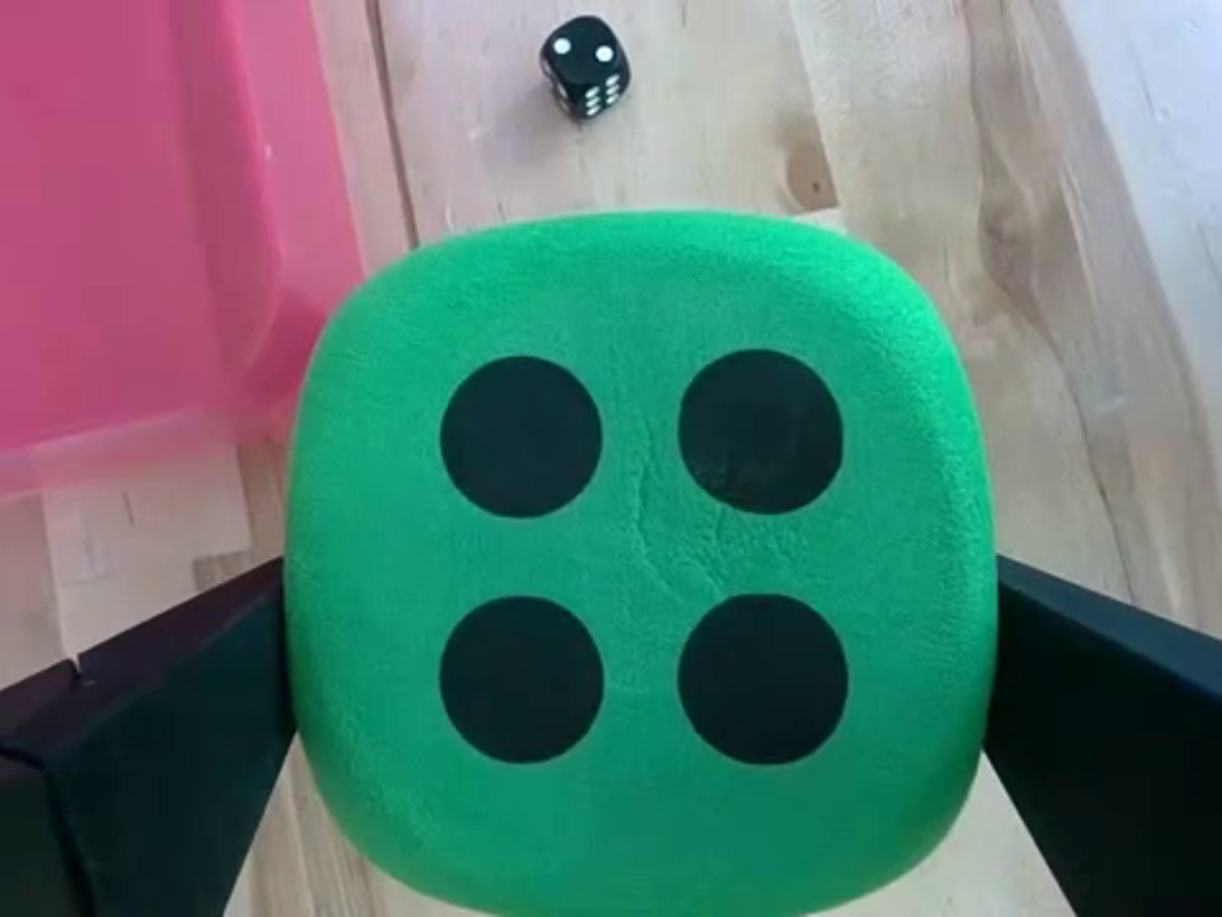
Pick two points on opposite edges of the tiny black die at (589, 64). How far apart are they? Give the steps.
Physical size ≈ 1.5 cm
Edges: (551, 83), (620, 49)
Apparent size = √((620 - 551)² + (83 - 49)²) = 77 px
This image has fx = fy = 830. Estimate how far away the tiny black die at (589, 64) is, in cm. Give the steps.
Distance = focal length × physical size / apparent size = 830 × 1.5 / 77 = 16.2 cm
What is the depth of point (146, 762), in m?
0.069
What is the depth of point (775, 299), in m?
0.086
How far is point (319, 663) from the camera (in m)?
0.089
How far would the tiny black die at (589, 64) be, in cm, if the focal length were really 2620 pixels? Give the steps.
Distance = focal length × physical size / apparent size = 2620 × 1.5 / 77 = 51.0 cm
